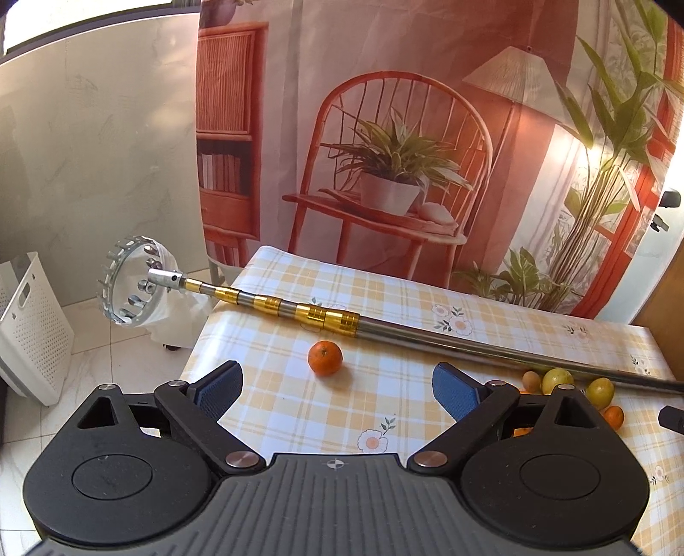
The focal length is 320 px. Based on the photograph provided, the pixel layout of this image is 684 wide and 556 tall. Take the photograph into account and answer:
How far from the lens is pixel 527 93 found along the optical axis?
1.579 feet

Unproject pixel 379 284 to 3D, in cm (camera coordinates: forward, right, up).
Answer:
(50.0, 6.8, 0.7)

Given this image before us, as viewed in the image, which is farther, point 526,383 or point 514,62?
point 514,62

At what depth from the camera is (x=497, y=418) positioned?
0.242ft

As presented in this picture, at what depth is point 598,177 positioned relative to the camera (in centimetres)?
52.3

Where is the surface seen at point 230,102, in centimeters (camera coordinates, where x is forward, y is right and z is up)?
(64.7, -25.3, 45.0)

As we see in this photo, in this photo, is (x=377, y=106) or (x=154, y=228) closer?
(x=377, y=106)

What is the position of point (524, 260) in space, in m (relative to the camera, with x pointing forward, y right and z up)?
(0.719, 0.483, 0.074)

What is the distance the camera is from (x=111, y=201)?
869mm

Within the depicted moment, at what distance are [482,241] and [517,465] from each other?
76.7cm

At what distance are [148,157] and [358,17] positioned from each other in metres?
0.768

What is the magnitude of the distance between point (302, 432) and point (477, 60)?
0.701 meters

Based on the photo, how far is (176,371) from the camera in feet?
2.823

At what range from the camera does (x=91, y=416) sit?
0.070 metres

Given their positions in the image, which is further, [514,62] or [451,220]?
[451,220]

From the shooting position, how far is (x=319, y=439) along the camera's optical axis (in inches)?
11.48

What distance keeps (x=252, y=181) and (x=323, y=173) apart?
19.1 centimetres

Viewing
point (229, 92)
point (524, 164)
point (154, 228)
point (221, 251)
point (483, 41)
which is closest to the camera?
point (483, 41)

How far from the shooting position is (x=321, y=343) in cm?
34.9

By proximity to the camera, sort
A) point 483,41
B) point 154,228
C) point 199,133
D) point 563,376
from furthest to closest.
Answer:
point 154,228, point 199,133, point 483,41, point 563,376

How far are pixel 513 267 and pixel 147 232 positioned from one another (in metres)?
1.191

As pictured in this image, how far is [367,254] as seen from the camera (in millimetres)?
831

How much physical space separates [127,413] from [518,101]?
29.27 inches
